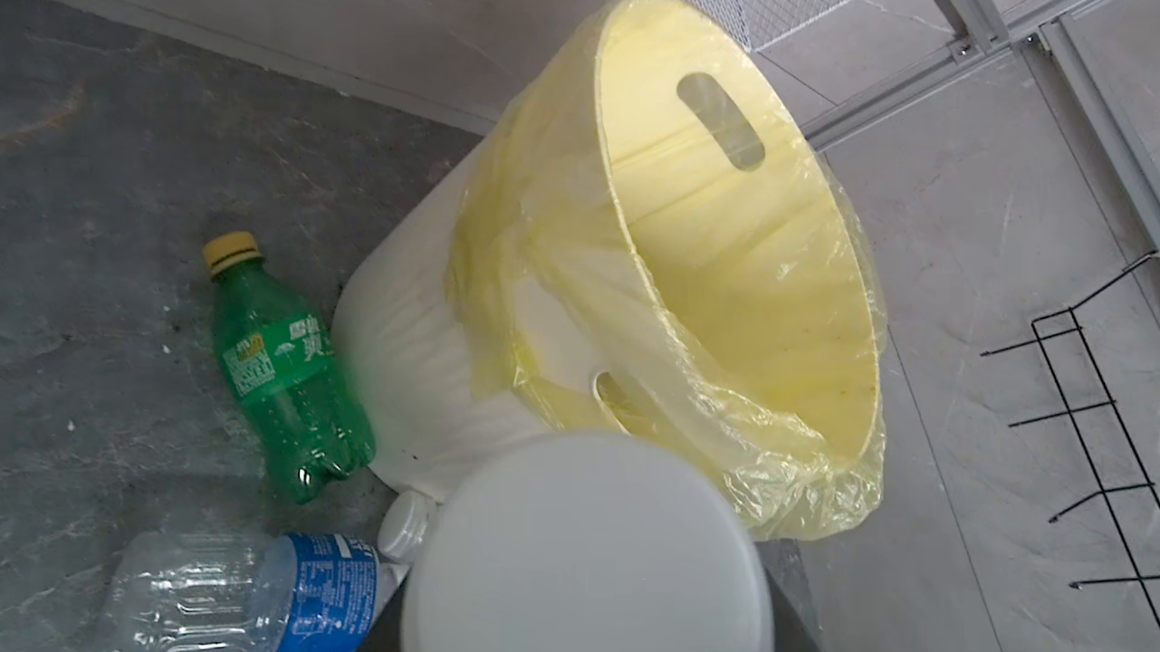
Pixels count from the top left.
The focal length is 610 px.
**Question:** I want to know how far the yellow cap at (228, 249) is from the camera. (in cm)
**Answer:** I'd estimate 38.2 cm.

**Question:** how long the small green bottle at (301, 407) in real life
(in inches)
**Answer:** Around 6.3 in long.

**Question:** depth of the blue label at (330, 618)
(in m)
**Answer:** Approximately 0.328 m.

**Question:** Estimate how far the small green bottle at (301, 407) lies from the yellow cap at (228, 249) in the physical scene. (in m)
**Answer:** Estimated: 0.105 m.

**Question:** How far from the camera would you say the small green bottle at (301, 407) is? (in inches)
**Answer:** Estimated at 14.3 in.

